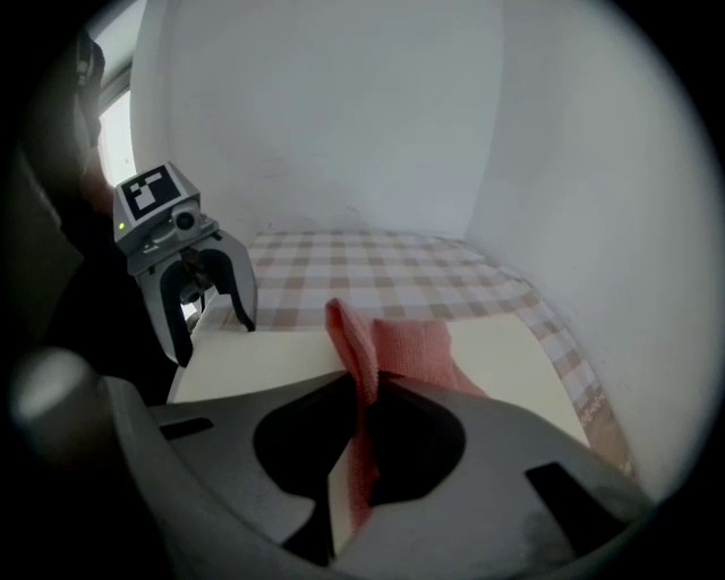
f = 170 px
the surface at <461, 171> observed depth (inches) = 16.4
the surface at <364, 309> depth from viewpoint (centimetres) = 24.2
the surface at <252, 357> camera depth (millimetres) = 113
